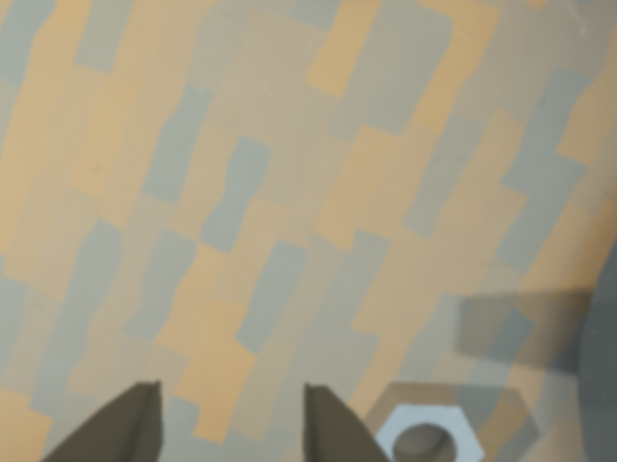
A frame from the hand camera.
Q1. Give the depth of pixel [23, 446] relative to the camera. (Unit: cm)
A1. 24.1 cm

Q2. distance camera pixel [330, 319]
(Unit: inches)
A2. 9.3 in

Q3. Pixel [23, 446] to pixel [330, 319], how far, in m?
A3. 0.115 m

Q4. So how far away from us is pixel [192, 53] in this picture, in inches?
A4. 8.5 in

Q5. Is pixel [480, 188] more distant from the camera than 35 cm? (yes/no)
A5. No

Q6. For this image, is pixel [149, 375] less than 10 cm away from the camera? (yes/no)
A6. No

